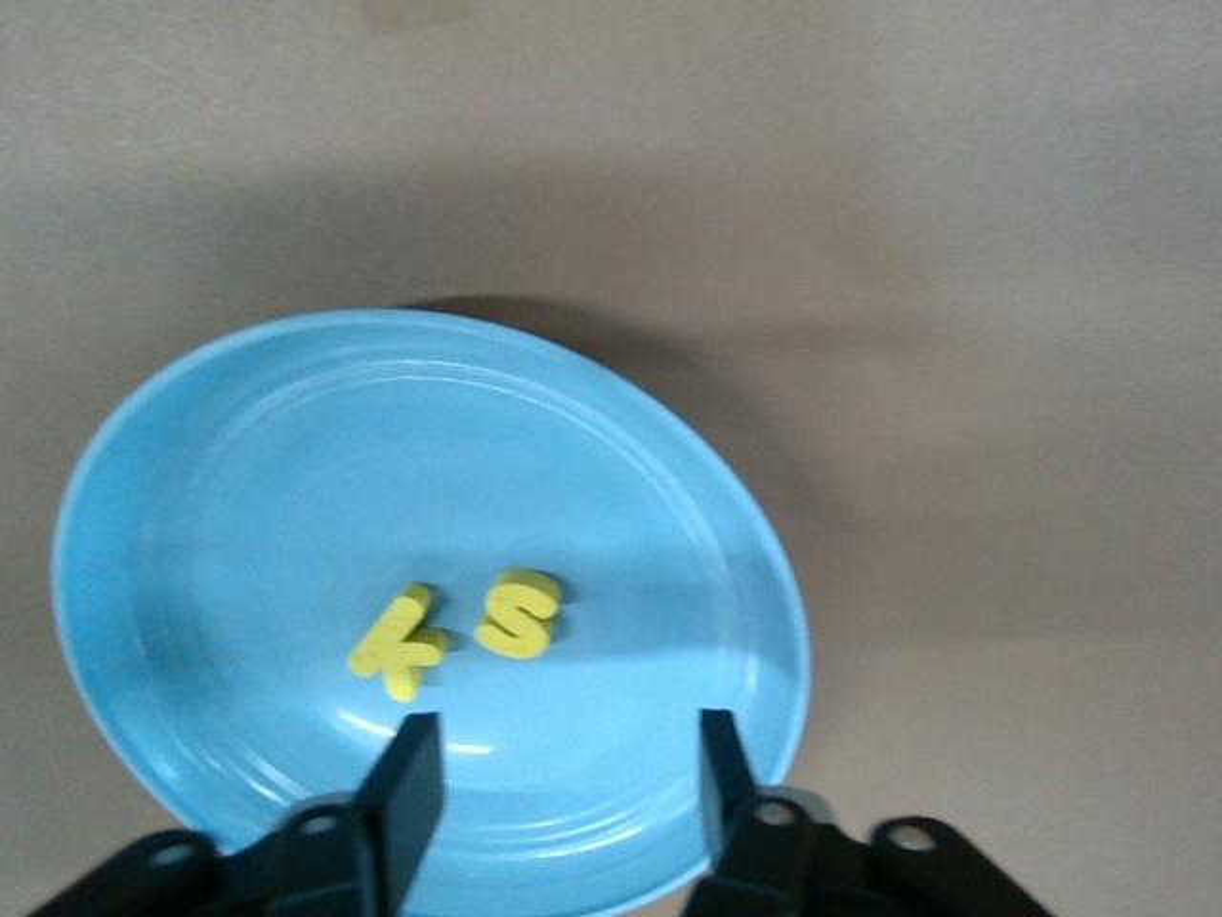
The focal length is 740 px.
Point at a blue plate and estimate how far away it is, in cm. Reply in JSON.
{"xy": [268, 478], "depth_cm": 19.2}
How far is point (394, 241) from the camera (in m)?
0.17
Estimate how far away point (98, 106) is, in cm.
16.6
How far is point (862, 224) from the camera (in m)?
0.17
